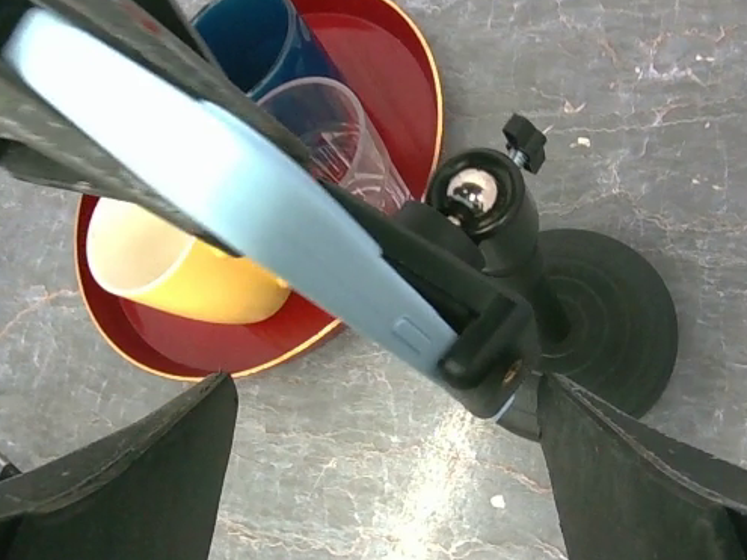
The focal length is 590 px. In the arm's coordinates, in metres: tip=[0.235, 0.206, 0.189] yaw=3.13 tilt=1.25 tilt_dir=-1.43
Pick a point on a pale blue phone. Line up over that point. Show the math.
Pale blue phone: at (239, 183)
Spot straight below the gripper: (528, 452)
Gap right in the picture ≈ 0.020 m (measured in the arm's xy plane; from this camera angle, the point appears left of the landing spot)
Gap up in the picture ≈ 0.006 m
Picture right, in the arm's axes = (cos(yaw), sin(yaw)) = (cos(3.13), sin(3.13)) = (-1.000, 0.012)
Picture up, in the arm's axes = (-sin(yaw), cos(yaw)) = (-0.012, -1.000)
Move = gap right × picture right + gap up × picture up = 0.020 × (-1.000, 0.012) + 0.006 × (-0.012, -1.000) = (-0.020, -0.006) m
Target = tip + move = (0.235, 0.206) + (-0.020, -0.006) = (0.215, 0.200) m
Length of the move = √((-0.020)² + (-0.006)²) = 0.021 m
Lined up before the move (within 0.02 m)? 0.021 ≥ 0.02, so no
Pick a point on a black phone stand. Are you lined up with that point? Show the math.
Black phone stand: at (601, 319)
Spot straight below the gripper: (528, 452)
Gap right in the picture ≈ 0.044 m
Gap up in the picture ≈ 0.061 m
Picture right, in the arm's axes = (cos(yaw), sin(yaw)) = (cos(3.13), sin(3.13)) = (-1.000, 0.012)
Picture up, in the arm's axes = (-sin(yaw), cos(yaw)) = (-0.012, -1.000)
Move = gap right × picture right + gap up × picture up = 0.044 × (-1.000, 0.012) + 0.061 × (-0.012, -1.000) = (-0.045, -0.060) m
Target = tip + move = (0.235, 0.206) + (-0.045, -0.060) = (0.190, 0.146) m
Length of the move = √((-0.045)² + (-0.060)²) = 0.075 m
Lined up (within 0.02 m)? 0.075 ≥ 0.02, so no
